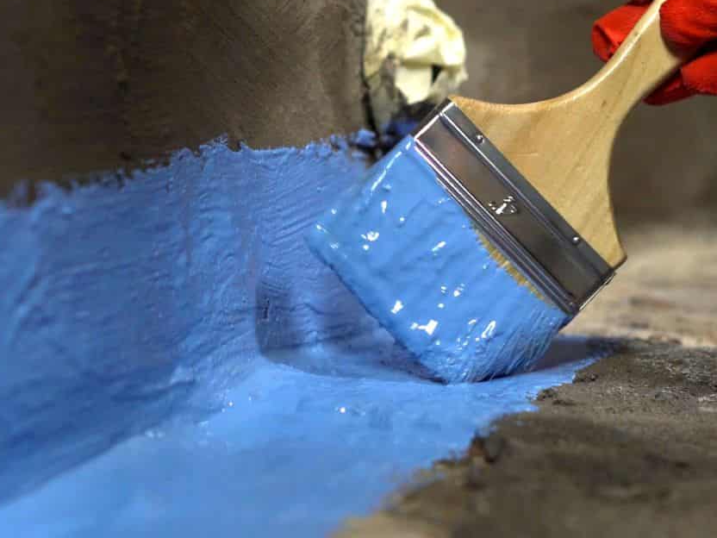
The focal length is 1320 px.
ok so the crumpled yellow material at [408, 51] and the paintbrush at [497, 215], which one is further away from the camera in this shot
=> I'd go with the crumpled yellow material.
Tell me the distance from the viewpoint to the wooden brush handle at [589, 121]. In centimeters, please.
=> Close to 52.8 cm.
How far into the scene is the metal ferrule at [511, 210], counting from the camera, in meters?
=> Around 0.514 m.
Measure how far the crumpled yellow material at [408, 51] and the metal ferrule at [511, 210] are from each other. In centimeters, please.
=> Roughly 12.8 cm.
